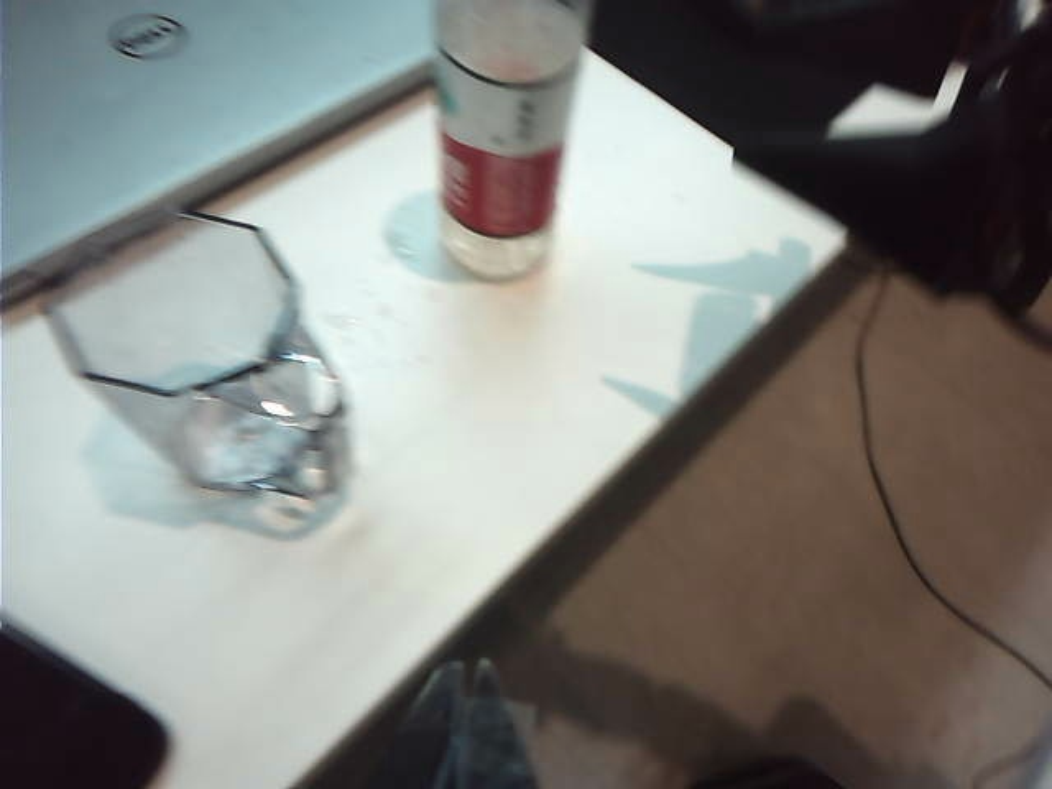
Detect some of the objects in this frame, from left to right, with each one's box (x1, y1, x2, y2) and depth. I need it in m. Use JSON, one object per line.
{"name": "silver Dell laptop", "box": [0, 0, 431, 304], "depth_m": 0.411}
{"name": "black smartphone", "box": [0, 623, 168, 789], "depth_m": 0.272}
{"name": "clear glass cup", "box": [46, 214, 347, 501], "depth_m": 0.306}
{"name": "clear plastic bottle", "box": [436, 0, 592, 279], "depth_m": 0.309}

